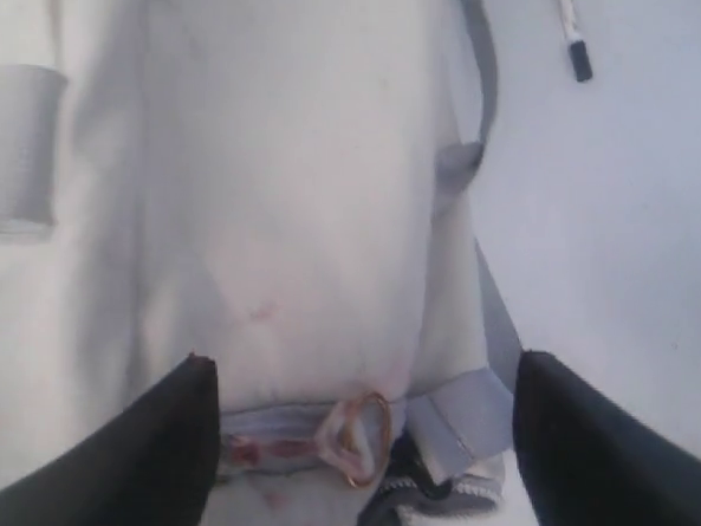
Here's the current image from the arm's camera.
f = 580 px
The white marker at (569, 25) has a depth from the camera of 18 inches.
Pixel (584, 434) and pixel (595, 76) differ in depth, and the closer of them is pixel (584, 434).
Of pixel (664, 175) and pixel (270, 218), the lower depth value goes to pixel (270, 218).
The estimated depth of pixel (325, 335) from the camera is 8 inches.
